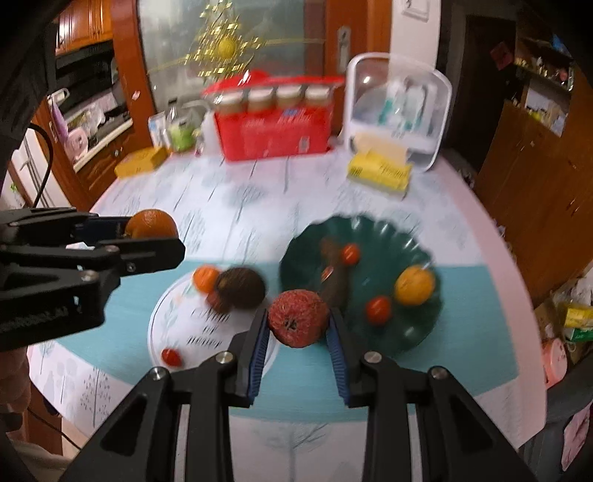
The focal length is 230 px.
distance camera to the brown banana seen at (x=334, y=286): 274 millimeters.
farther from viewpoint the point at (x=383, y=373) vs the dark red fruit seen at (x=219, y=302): The dark red fruit seen at (x=219, y=302).
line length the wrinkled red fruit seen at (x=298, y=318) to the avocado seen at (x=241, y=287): 163 millimeters.
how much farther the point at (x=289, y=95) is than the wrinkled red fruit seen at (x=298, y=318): 311 millimeters.
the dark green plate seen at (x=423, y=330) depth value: 244 millimeters.
